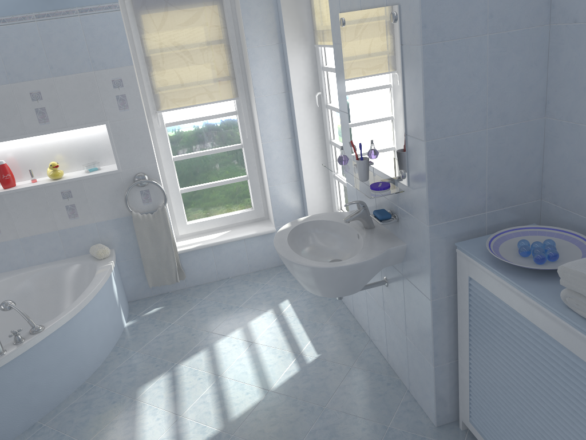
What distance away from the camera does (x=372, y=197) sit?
2023mm

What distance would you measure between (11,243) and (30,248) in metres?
0.12

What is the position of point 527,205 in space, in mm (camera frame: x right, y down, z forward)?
(945, -59, 2047)

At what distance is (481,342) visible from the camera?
195cm

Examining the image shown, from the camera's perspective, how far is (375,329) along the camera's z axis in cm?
288

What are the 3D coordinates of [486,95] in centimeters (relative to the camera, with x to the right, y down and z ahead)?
(70, -45, 184)

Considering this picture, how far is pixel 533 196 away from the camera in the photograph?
204 cm

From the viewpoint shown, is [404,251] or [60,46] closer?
[404,251]

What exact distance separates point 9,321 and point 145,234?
1.04 m

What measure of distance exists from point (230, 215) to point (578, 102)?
2728 mm

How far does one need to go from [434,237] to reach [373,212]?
36 centimetres

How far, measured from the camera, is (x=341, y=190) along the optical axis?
3.62m

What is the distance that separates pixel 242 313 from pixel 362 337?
2.88 ft

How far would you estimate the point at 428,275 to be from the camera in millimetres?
2045

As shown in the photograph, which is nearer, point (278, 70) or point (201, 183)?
point (278, 70)

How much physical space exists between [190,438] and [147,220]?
165cm

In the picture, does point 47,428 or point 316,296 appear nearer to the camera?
point 47,428

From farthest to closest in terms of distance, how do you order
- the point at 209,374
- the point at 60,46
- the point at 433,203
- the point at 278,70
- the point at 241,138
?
the point at 241,138, the point at 278,70, the point at 60,46, the point at 209,374, the point at 433,203

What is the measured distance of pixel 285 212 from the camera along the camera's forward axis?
3935 millimetres

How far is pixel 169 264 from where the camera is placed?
12.3 ft

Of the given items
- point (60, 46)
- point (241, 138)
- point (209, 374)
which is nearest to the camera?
point (209, 374)

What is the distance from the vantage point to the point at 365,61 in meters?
2.19

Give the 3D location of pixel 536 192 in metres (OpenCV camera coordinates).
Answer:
(0.98, -0.11, 2.04)
